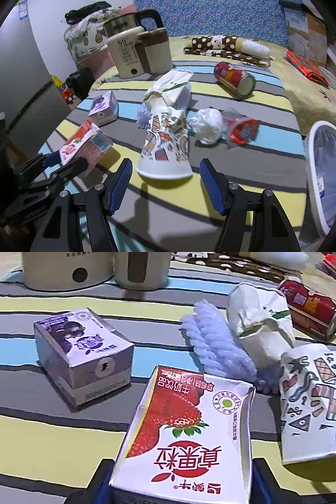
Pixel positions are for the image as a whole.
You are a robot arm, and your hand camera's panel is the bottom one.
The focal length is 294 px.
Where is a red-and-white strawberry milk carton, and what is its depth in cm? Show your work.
Location: (188, 446)
Opposite edges: (124, 439), (252, 465)
Size in pixels = √((252 - 124)² + (465 - 439)²) = 131 px
Real size ≈ 5.0 cm
Distance = focal length × real size / size in pixels = 294 × 5.0 / 131 = 11.2 cm
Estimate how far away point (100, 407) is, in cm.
19.7
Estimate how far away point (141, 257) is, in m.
0.305
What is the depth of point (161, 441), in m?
0.113
